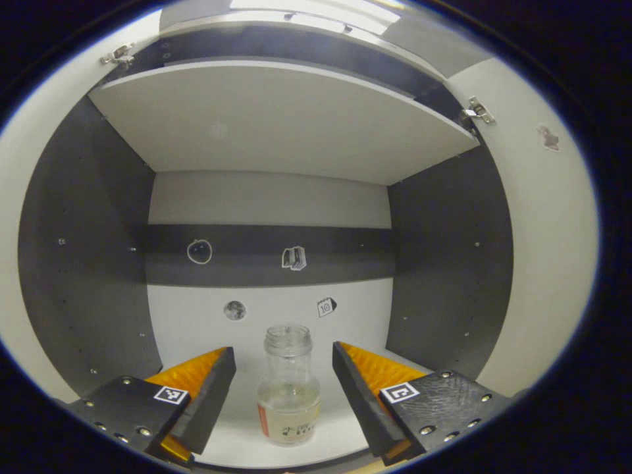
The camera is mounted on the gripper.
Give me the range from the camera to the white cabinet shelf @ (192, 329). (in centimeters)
29 cm
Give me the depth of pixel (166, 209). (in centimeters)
29 cm
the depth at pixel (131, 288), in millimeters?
213 mm
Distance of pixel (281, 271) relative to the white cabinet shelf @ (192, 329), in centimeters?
20 cm
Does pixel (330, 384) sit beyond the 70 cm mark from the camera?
no
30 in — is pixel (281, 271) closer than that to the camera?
yes
